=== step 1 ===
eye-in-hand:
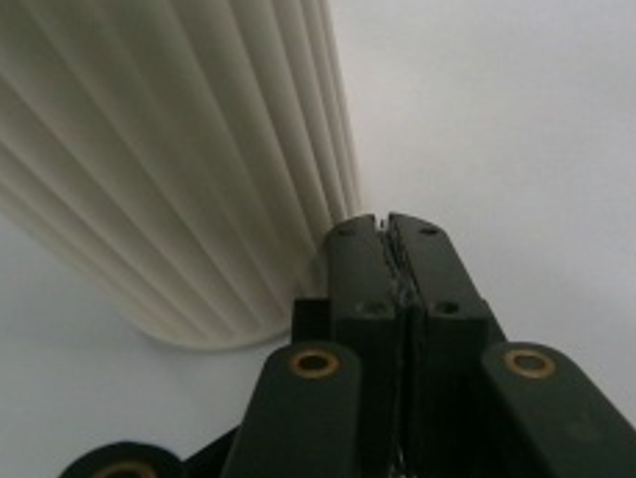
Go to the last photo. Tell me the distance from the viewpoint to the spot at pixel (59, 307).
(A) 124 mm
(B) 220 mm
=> A
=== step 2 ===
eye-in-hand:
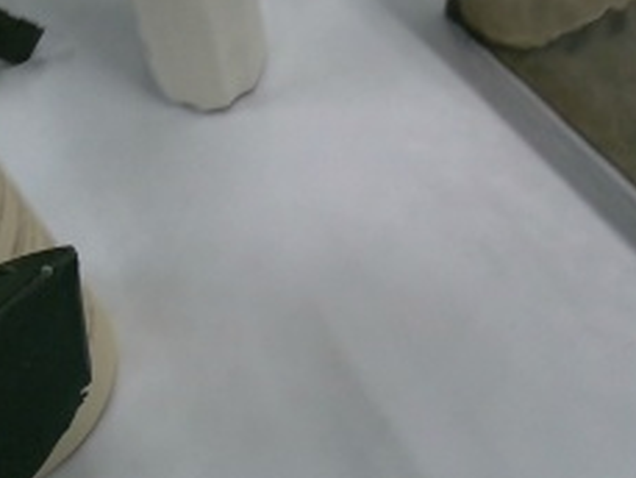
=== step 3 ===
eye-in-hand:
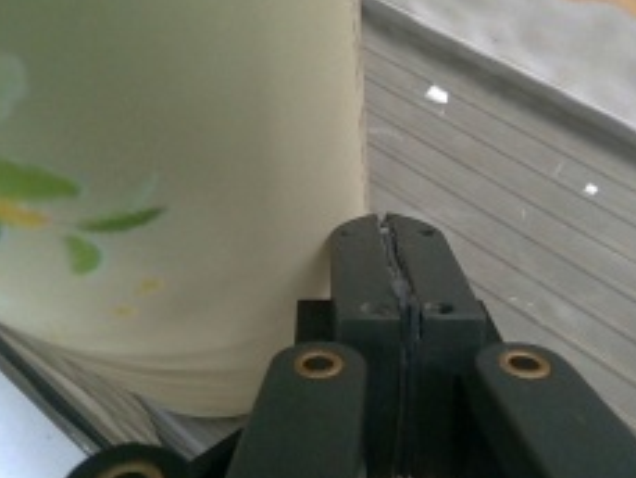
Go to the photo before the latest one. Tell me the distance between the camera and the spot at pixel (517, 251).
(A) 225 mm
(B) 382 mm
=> A
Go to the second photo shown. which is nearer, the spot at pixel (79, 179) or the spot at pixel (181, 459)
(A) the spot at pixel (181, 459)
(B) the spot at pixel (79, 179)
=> A
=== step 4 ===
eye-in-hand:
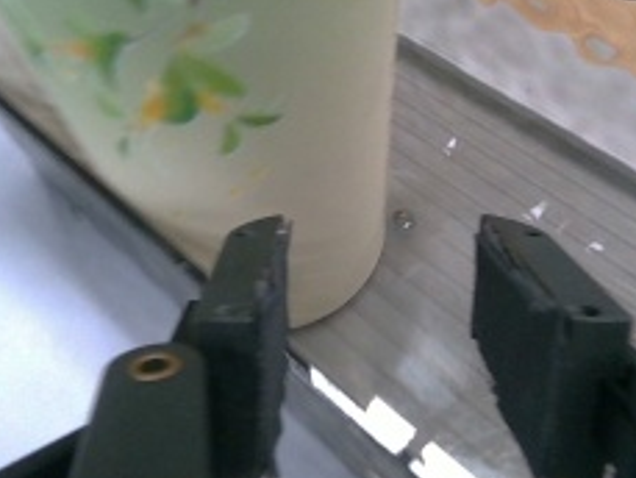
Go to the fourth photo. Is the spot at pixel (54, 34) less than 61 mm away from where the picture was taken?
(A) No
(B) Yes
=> A
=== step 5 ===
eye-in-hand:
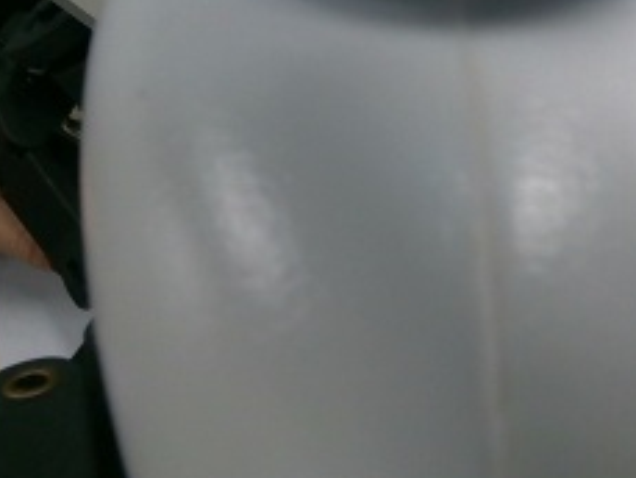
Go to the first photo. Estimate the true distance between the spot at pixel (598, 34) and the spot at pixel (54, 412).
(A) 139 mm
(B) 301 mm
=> A
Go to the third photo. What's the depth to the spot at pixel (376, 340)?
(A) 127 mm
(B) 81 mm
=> B
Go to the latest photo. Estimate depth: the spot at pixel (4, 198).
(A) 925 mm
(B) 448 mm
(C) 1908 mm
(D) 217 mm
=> D
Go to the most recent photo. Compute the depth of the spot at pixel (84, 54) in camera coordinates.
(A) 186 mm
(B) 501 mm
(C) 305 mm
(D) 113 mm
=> A
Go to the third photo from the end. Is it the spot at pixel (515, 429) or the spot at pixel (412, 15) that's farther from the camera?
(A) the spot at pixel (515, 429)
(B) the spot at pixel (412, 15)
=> B
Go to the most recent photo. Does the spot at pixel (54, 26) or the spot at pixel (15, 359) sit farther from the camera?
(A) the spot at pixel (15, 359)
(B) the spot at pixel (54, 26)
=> A
